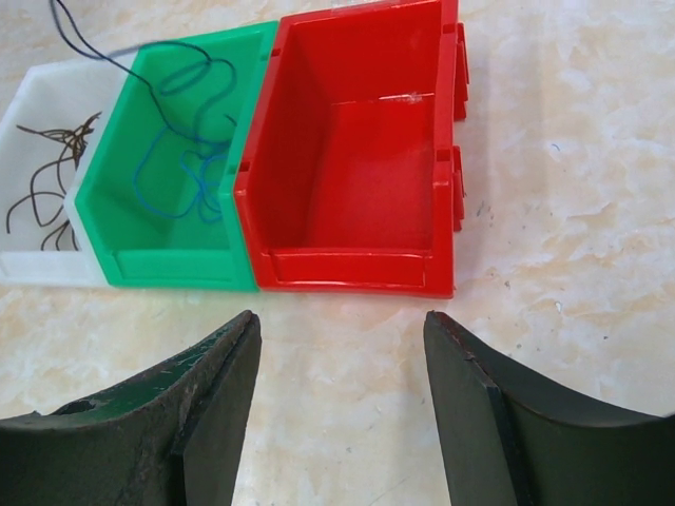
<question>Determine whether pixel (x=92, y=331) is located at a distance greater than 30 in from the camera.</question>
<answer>no</answer>
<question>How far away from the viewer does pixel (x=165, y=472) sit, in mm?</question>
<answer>Looks like 73 mm.</answer>
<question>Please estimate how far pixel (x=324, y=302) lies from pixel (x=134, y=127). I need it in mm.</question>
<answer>190 mm</answer>
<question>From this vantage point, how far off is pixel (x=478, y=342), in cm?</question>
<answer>Approximately 11.2 cm.</answer>
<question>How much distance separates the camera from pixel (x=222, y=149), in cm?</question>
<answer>It's roughly 38.9 cm from the lens.</answer>
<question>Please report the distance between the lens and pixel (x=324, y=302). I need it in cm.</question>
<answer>About 30.1 cm.</answer>
